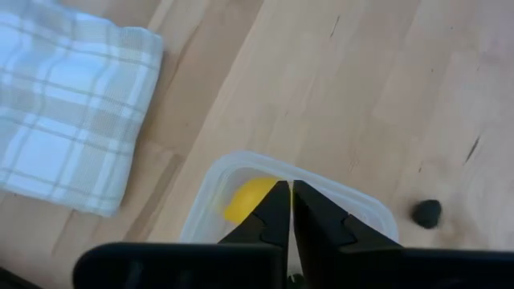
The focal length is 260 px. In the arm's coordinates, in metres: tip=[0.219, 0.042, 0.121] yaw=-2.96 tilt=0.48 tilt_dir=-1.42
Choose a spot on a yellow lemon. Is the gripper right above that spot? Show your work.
Yellow lemon: pixel (250, 193)
Going straight down, the gripper lands at: (269, 186)
Gap right in the picture ≈ -0.016 m
Gap up in the picture ≈ -0.004 m
Picture right, in the arm's axes = (cos(yaw), sin(yaw)) = (cos(-2.96), sin(-2.96)) = (-0.984, -0.181)
Picture up, in the arm's axes = (-sin(yaw), cos(yaw)) = (0.181, -0.984)
Move = gap right × picture right + gap up × picture up = -0.016 × (-0.984, -0.181) + (-0.004) × (0.181, -0.984) = (0.015, 0.007) m
Goal = tip + move = (0.219, 0.042) + (0.015, 0.007) = (0.234, 0.049) m
Length of the move = √(0.015² + 0.007²) = 0.017 m
Lined up (within 0.02 m)? 0.017 < 0.02, so yes
